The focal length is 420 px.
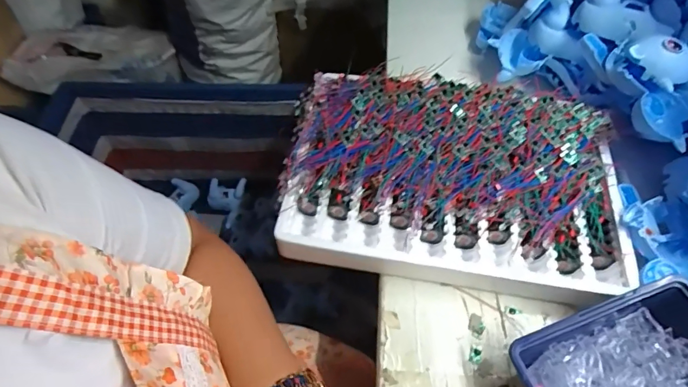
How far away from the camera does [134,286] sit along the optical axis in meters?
0.231

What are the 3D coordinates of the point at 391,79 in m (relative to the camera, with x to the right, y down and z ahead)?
(0.057, -0.137, 0.502)

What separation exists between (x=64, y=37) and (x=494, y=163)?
1.267m

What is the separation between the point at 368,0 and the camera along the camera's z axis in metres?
0.987

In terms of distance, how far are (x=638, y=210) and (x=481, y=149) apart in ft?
0.531

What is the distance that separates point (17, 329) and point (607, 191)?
49.9 cm

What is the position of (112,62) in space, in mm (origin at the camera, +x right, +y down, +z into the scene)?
(-614, -348, 1111)

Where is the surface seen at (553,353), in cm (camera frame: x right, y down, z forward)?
(18.2, 13.9, 36.3)

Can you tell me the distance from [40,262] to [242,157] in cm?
102.8

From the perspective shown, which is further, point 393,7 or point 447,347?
point 393,7

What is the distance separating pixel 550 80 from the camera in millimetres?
574

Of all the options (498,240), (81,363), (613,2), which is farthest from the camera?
(613,2)

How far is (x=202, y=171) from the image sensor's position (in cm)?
128.4

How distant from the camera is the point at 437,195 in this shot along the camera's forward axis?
435mm

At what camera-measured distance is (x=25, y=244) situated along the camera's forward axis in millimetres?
187

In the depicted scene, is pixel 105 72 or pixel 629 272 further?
pixel 105 72

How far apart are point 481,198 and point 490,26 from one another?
350mm

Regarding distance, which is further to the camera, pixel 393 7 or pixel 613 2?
pixel 393 7

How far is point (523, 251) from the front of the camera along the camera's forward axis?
41.5 centimetres

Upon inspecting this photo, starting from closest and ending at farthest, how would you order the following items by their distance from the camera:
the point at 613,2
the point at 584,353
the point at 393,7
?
the point at 584,353 < the point at 613,2 < the point at 393,7

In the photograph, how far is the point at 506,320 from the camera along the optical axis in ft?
1.346

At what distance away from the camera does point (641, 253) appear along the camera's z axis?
41.6 centimetres

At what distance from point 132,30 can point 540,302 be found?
4.187ft
